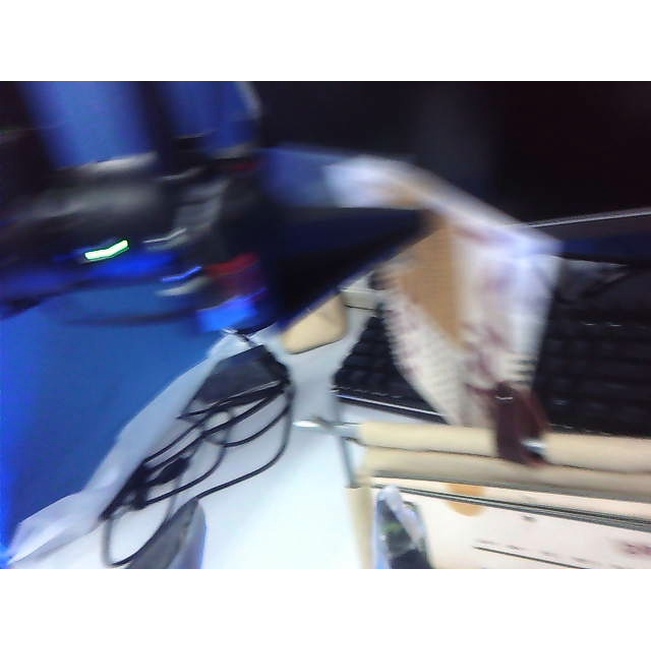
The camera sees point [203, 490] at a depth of 47.5 cm.
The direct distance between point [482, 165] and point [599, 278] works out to 20.1 cm.
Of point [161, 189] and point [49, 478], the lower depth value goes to point [161, 189].
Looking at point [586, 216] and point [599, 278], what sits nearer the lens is point [586, 216].
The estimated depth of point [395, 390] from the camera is 43.4 cm.
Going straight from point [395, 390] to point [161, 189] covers 30.7 cm.
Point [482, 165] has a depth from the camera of 33.5 cm.
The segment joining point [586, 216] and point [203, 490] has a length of 42.1 cm.
